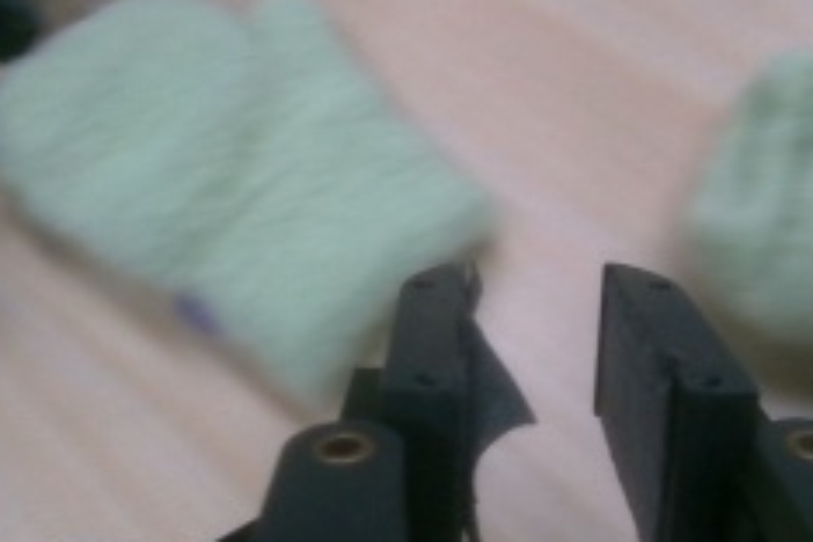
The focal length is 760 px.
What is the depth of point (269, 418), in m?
0.16
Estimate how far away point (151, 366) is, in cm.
16.8
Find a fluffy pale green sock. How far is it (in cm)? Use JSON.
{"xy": [203, 144], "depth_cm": 16.7}
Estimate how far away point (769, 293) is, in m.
0.14
